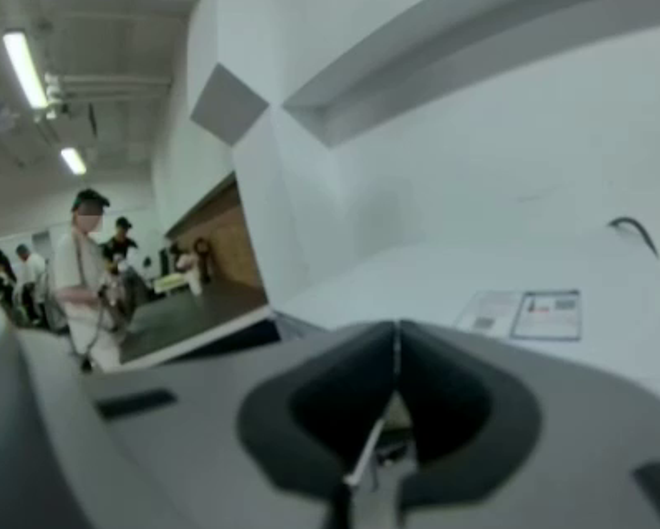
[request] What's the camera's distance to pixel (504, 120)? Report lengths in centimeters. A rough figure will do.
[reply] About 38 centimeters.
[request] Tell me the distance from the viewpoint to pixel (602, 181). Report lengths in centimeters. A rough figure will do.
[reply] About 28 centimeters.
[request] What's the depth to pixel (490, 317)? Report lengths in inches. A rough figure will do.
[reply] About 7 inches.
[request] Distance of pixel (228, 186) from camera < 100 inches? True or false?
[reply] True.
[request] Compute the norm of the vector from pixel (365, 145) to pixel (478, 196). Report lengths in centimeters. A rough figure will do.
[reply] About 37 centimeters.
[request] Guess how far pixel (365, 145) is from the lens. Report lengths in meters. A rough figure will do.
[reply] About 0.69 meters.
